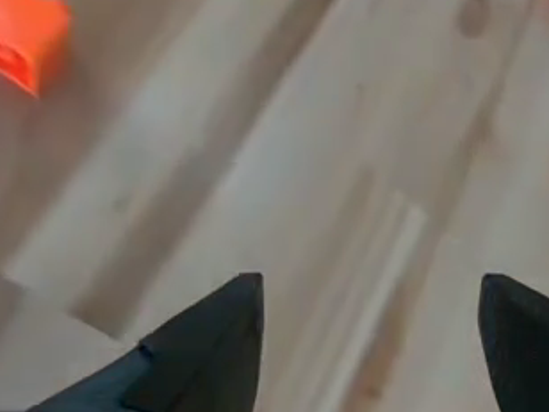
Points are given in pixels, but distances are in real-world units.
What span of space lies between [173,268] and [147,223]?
0.063ft

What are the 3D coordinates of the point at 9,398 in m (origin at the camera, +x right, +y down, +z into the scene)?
(-0.086, 0.063, 0.196)

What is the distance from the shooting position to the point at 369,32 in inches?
10.41

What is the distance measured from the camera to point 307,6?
0.836ft

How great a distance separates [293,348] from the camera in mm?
230

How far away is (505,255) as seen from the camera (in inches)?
10.76

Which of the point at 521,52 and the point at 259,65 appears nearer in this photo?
the point at 259,65

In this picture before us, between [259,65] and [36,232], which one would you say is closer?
[36,232]

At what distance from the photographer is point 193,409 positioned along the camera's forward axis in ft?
0.212

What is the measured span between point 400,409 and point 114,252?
13.4 centimetres

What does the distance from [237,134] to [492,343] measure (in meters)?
0.157

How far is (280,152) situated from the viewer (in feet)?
0.786

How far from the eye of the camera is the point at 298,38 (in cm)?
25.1

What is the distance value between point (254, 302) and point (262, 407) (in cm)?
14.2

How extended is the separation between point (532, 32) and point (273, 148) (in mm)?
170

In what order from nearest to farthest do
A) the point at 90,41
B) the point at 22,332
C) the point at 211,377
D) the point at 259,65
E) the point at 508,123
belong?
1. the point at 211,377
2. the point at 22,332
3. the point at 90,41
4. the point at 259,65
5. the point at 508,123

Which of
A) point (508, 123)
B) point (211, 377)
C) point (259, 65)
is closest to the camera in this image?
point (211, 377)

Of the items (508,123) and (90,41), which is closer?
(90,41)

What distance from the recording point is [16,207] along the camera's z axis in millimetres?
203

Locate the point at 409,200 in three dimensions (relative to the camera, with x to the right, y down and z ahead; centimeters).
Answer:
(6.1, -0.2, 25.9)

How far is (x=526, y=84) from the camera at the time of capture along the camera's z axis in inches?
11.63

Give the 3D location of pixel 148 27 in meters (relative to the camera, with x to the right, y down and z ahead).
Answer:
(-0.048, -0.069, 0.228)

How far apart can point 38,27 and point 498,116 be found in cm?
21.2
